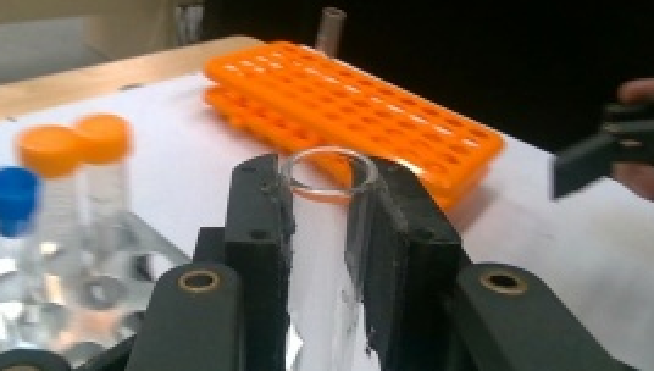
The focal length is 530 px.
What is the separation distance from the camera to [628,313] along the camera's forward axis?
37.8 centimetres

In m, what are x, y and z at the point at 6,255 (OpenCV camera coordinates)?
(-0.110, 0.024, 0.169)

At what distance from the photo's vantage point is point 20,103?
0.46 meters

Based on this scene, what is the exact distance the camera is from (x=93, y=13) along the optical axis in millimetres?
1636

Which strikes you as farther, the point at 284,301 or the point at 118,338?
the point at 118,338

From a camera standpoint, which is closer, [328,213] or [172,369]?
[172,369]

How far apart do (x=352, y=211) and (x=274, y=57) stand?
44.1 centimetres

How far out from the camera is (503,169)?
51.7 centimetres

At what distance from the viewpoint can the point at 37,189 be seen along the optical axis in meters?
0.16

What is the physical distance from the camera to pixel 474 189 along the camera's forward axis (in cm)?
47.6

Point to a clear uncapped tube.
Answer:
(323, 303)

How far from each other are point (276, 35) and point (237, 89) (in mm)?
1126

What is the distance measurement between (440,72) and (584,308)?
935 millimetres

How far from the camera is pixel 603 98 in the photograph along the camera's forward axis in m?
1.05

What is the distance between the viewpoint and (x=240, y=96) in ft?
1.55

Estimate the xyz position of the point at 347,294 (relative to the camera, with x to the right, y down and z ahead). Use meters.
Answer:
(0.003, 0.019, 0.091)

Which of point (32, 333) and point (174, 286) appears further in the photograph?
point (32, 333)

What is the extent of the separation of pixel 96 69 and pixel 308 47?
958mm
